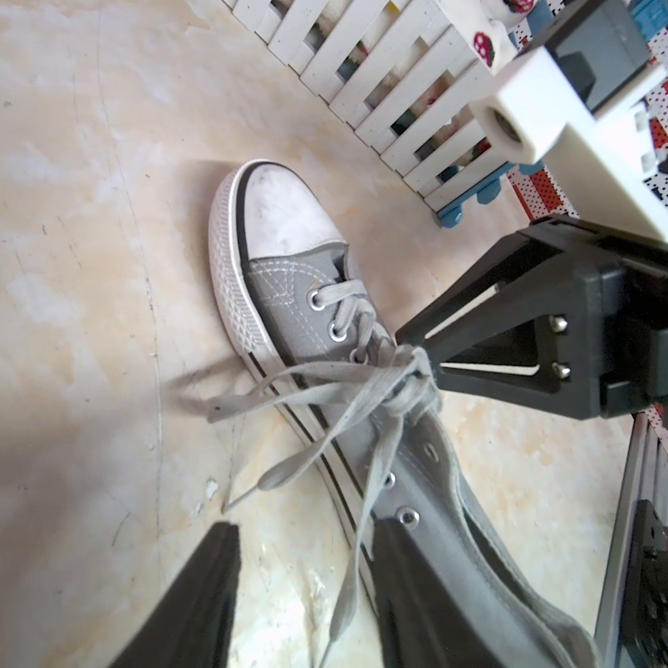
Compared with the fingertips, the grey sneaker sits off to the side by two centimetres right.
The approach-axis offset between the TCP and the grey sneaker is six centimetres.
